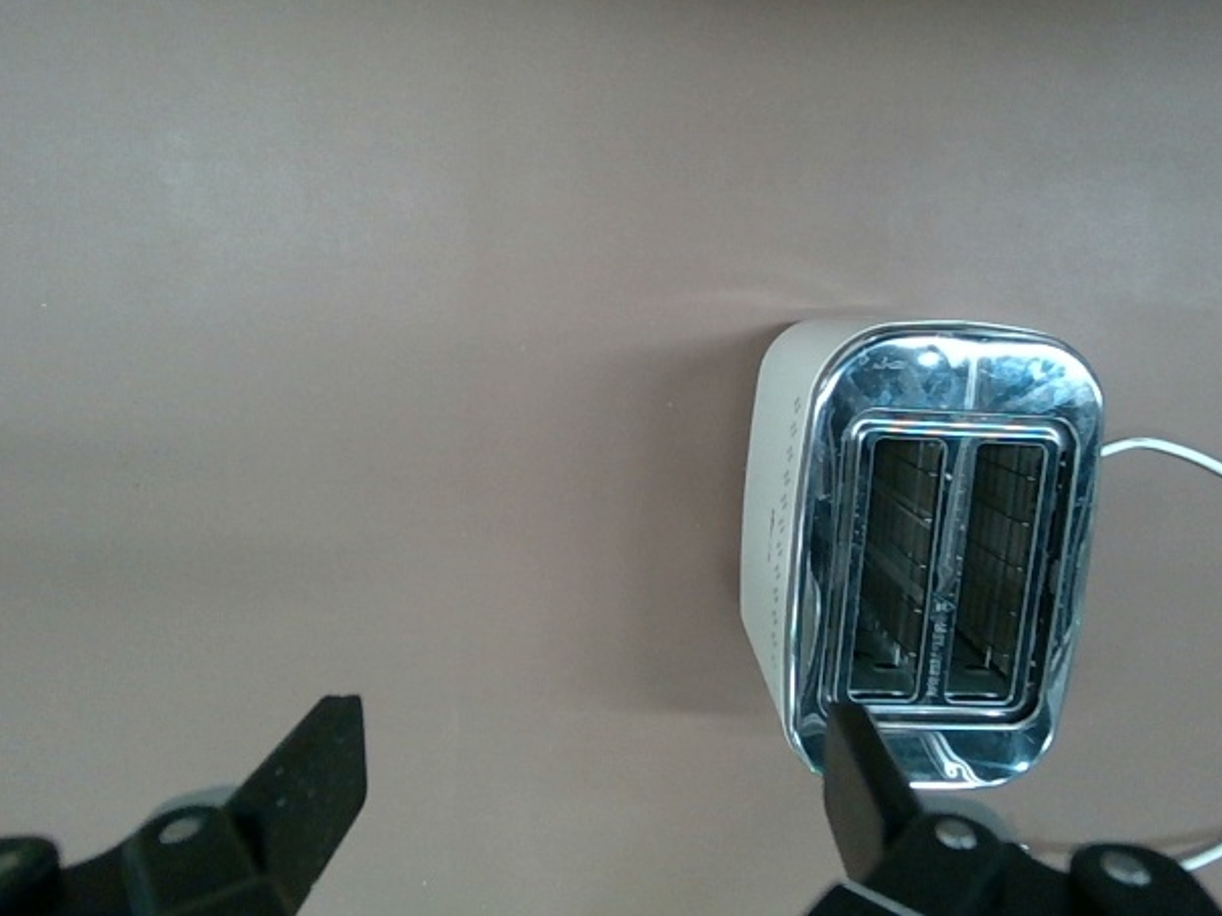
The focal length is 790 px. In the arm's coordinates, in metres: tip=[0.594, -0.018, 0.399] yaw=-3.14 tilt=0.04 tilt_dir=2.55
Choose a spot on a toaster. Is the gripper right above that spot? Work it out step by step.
Toaster: at (935, 552)
Going straight down, the gripper lands at: (614, 440)
Error right in the image ≈ 0.168 m
Error up in the image ≈ -0.038 m
Image right, in the arm's axes = (cos(yaw), sin(yaw)) = (cos(-3.14), sin(-3.14)) = (-1.000, -0.002)
Image up, in the arm's axes = (-sin(yaw), cos(yaw)) = (0.002, -1.000)
Move = error right × image right + error up × image up = 0.168 × (-1.000, -0.002) + (-0.038) × (0.002, -1.000) = (-0.168, 0.038) m
New position = tip + move = (0.594, -0.018) + (-0.168, 0.038) = (0.426, 0.020) m
Distance to move = √((-0.168)² + 0.038²) = 0.172 m
Lined up (within 0.02 m)? 0.172 ≥ 0.02, so no
